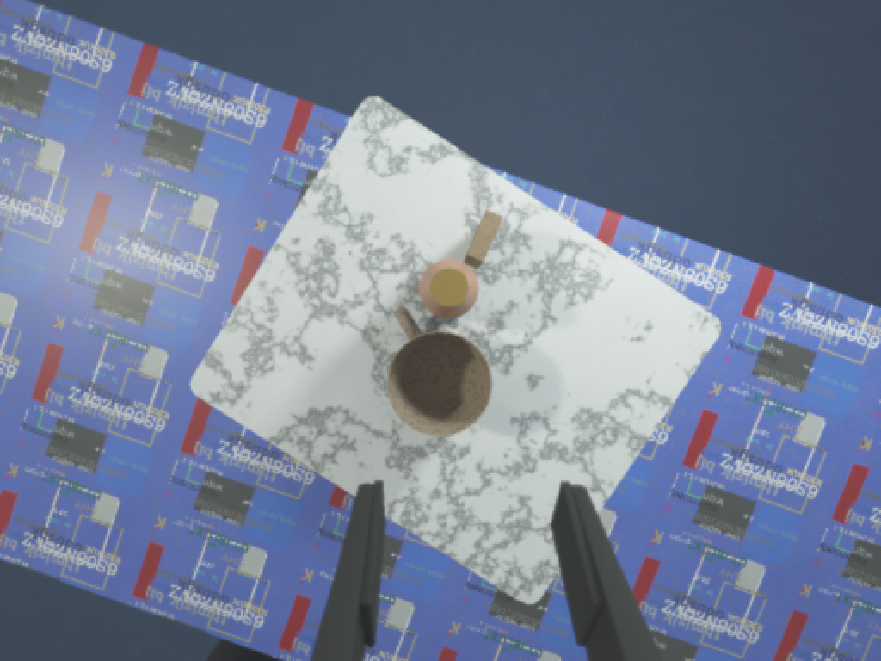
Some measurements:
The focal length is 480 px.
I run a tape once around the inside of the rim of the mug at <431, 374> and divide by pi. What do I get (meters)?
0.09
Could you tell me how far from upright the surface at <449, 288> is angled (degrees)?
90
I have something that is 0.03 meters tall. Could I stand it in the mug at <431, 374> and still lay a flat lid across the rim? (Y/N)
Y
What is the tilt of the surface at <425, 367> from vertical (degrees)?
90
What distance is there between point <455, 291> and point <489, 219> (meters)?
0.08
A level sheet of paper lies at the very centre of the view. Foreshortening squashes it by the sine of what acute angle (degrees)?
87
